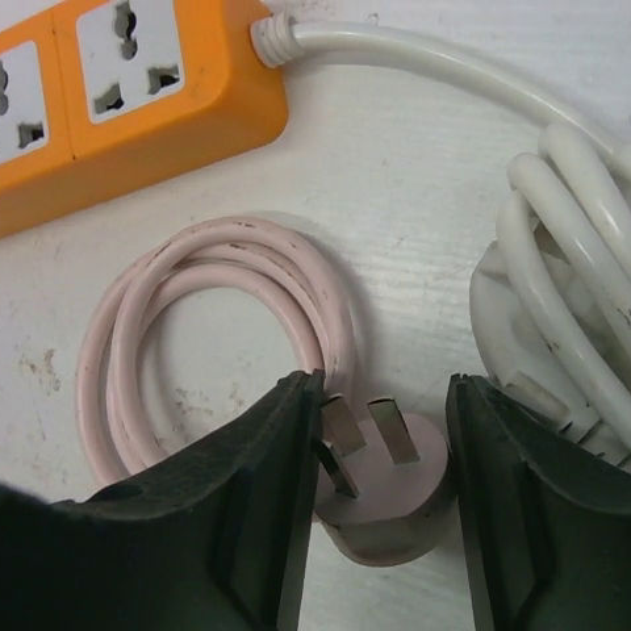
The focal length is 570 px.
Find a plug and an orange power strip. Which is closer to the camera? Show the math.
Plug: at (383, 487), depth ≈ 12.6 cm
Orange power strip: at (120, 92), depth ≈ 16.4 cm
Depths: 12.6 < 16.4
Closer: plug
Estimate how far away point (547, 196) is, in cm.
11.3
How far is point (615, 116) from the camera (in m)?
0.147
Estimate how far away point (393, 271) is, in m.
0.164
